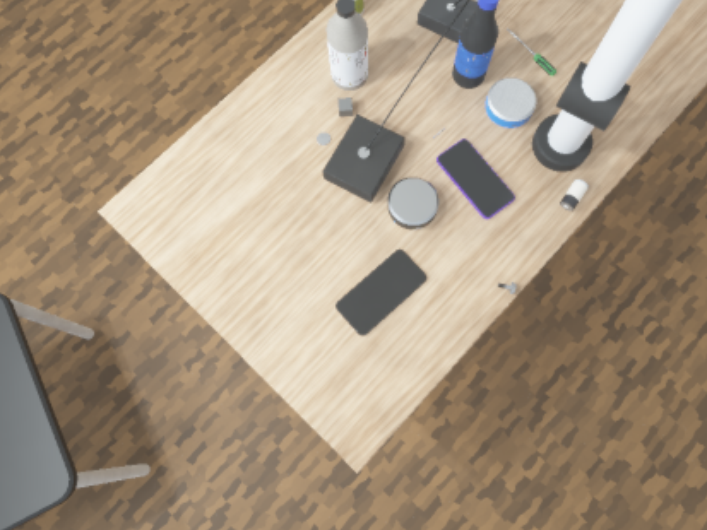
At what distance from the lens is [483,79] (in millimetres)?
1188

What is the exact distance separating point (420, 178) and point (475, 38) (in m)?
0.241

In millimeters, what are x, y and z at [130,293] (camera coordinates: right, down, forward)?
(-592, 73, 1823)

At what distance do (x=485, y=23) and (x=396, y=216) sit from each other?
1.096ft

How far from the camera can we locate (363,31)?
1057 millimetres

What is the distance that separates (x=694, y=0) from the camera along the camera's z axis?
1229mm

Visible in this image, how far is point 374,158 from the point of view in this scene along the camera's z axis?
1.126 metres

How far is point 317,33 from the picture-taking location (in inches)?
48.46

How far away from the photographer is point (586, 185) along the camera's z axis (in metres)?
1.122

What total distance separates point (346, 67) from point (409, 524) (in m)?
1.113

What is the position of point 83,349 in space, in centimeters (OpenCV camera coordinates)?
(-70.2, 21.8, 179.0)

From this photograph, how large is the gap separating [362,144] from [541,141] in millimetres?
306

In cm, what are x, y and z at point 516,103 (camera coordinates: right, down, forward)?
(28.1, -28.0, 114.9)

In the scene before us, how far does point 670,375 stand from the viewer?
1.734 m

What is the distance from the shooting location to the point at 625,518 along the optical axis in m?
1.657

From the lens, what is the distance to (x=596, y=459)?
169.1cm

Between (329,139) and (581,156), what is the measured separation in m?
0.431
